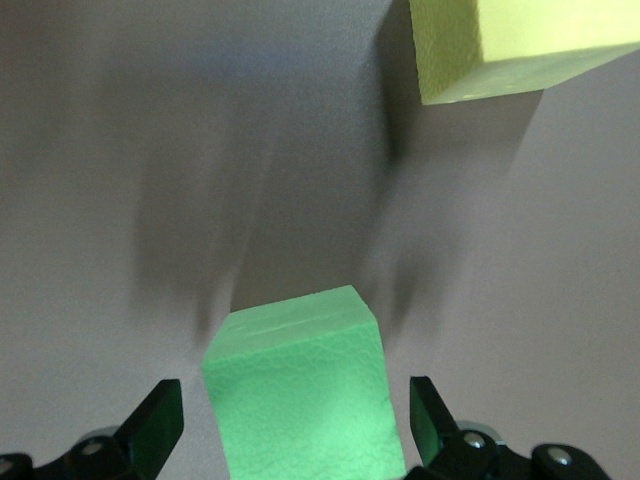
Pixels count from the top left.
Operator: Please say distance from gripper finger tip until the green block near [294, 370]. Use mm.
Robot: 40 mm away.
